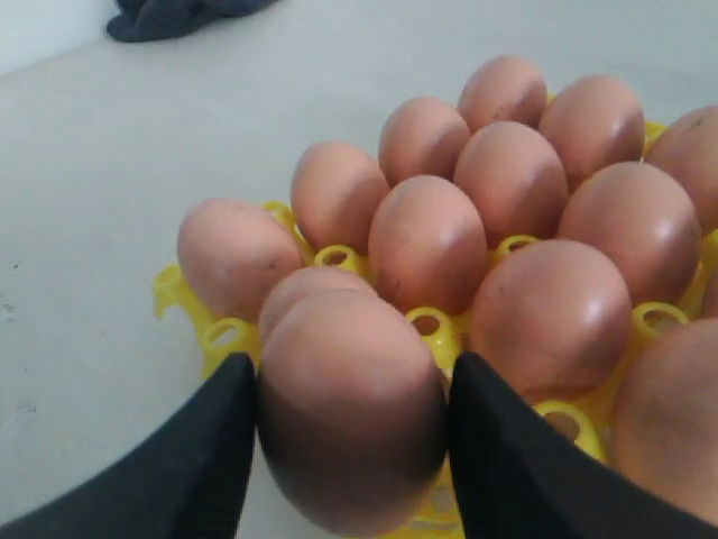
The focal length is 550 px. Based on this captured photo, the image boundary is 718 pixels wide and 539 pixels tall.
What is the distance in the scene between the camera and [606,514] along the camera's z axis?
0.216 feet

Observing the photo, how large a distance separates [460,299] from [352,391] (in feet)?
0.30

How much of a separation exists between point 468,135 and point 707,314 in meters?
0.12

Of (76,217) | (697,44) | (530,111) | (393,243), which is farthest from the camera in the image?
(697,44)

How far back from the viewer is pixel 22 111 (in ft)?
1.62

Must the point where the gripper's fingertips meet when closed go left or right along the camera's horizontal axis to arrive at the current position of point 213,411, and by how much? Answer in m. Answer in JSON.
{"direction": "left", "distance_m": 0.023}

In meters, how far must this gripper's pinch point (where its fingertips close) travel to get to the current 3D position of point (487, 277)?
0.07

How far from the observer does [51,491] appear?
204mm

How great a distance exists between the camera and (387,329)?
0.11 m

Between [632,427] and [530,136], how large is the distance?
0.375 ft

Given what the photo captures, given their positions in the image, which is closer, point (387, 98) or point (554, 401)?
point (554, 401)

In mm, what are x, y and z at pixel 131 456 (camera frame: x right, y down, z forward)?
(-32, 30, 79)

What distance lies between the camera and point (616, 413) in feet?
0.46

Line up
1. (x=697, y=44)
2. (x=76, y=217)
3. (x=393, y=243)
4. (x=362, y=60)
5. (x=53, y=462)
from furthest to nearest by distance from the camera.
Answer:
1. (x=362, y=60)
2. (x=697, y=44)
3. (x=76, y=217)
4. (x=53, y=462)
5. (x=393, y=243)

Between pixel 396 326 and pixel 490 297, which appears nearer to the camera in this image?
pixel 396 326

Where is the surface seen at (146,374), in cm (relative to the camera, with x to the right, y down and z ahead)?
(-9.1, 5.5, 24.0)

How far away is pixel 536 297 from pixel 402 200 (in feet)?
0.19

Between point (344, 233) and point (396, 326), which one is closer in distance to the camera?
point (396, 326)

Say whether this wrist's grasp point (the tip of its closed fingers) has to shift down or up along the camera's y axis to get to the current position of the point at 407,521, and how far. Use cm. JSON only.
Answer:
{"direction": "down", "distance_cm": 2.3}

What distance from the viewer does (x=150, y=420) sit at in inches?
8.72

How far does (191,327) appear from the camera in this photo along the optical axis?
0.26 metres

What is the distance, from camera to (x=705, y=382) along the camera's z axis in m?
0.12

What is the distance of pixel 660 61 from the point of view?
39.4 cm

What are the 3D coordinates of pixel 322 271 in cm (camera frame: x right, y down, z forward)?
(-1.1, 0.8, 16.8)

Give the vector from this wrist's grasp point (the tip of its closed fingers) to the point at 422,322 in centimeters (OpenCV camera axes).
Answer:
(2.2, -0.7, 5.9)

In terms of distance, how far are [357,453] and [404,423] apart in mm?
10

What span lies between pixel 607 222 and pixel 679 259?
0.079 ft
